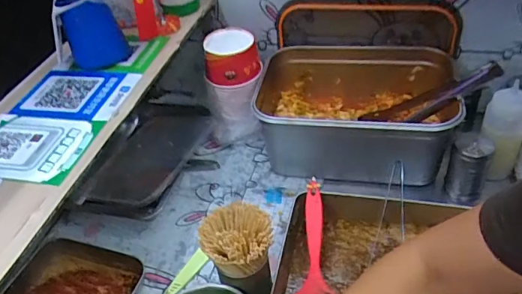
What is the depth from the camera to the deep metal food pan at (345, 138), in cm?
85.7
